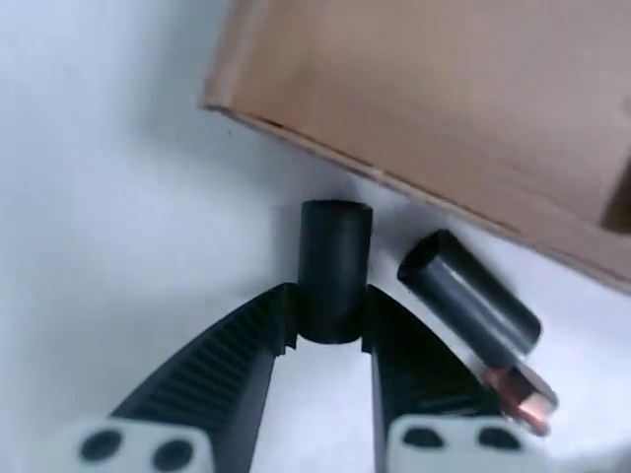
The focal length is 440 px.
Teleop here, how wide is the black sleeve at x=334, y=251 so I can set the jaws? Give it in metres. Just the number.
0.017
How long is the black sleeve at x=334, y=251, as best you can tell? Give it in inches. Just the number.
1.4
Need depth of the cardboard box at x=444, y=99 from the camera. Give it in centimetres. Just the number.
10.9
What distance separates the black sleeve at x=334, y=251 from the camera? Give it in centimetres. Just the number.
10.5
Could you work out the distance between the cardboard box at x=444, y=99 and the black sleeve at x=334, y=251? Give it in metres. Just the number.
0.046
